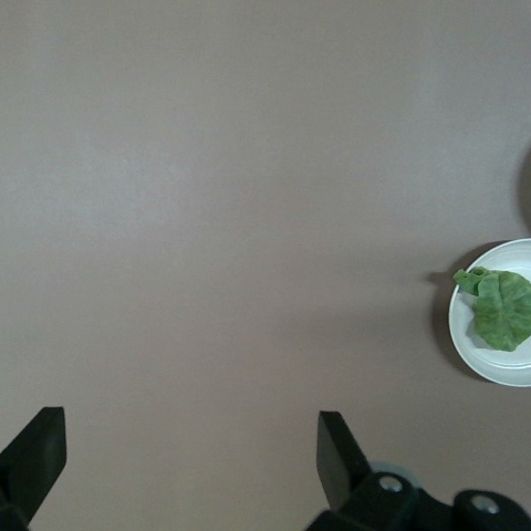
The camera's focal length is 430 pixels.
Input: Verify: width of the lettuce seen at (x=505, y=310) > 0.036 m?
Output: yes
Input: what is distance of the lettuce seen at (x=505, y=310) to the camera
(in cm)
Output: 55.5 cm
